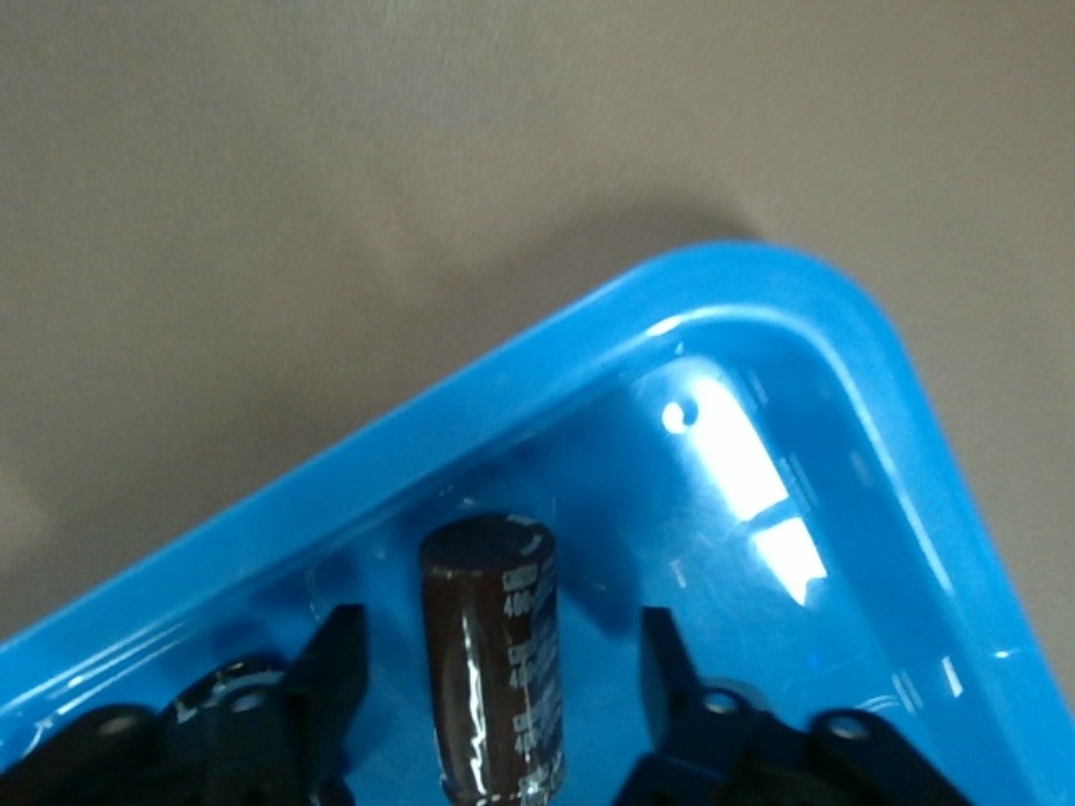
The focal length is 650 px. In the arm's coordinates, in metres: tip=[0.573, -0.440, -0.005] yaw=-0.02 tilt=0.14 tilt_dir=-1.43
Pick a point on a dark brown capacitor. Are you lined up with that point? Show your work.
Dark brown capacitor: at (492, 647)
Spot straight below the gripper: (501, 656)
Offset right in the image: about 0.001 m
Offset up in the image: about 0.021 m
Image right, in the arm's axes = (cos(yaw), sin(yaw)) = (cos(-0.02), sin(-0.02)) = (1.000, -0.020)
Image up, in the arm's axes = (-sin(yaw), cos(yaw)) = (0.020, 1.000)
Move = offset right * image right + offset up * image up = 0.001 * (1.000, -0.020) + 0.021 * (0.020, 1.000) = (0.001, 0.021) m
Goal = tip + move = (0.573, -0.440) + (0.001, 0.021) = (0.574, -0.419) m
Distance to move = sqrt(0.001^2 + 0.021^2) = 0.021 m
Lined up (within 0.02 m)? 0.021 >= 0.02, so no
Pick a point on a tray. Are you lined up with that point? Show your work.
Tray: at (790, 286)
Spot straight below the gripper: (501, 656)
Offset right in the image: about 0.054 m
Offset up in the image: about 0.092 m
Image right, in the arm's axes = (cos(yaw), sin(yaw)) = (cos(-0.02), sin(-0.02)) = (1.000, -0.020)
Image up, in the arm's axes = (-sin(yaw), cos(yaw)) = (0.020, 1.000)
Move = offset right * image right + offset up * image up = 0.054 * (1.000, -0.020) + 0.092 * (0.020, 1.000) = (0.056, 0.091) m
Goal = tip + move = (0.573, -0.440) + (0.056, 0.091) = (0.629, -0.349) m
Distance to move = sqrt(0.056^2 + 0.091^2) = 0.107 m
Lined up (within 0.02 m)? 0.107 >= 0.02, so no
